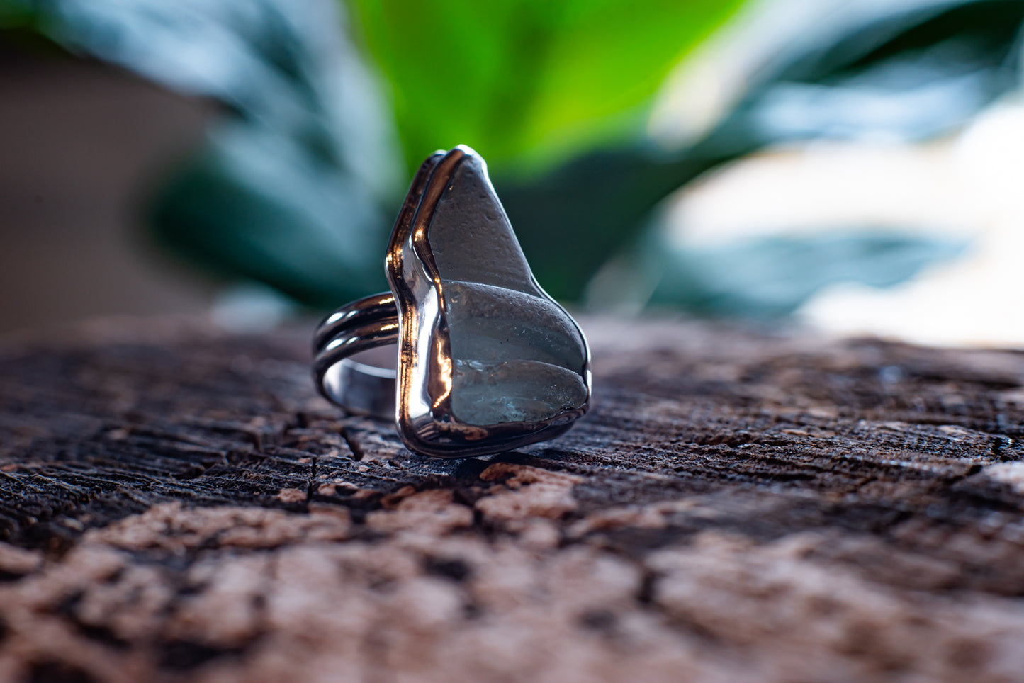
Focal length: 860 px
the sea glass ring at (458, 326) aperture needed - 2.5 centimetres.
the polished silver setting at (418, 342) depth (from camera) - 8.3 centimetres.
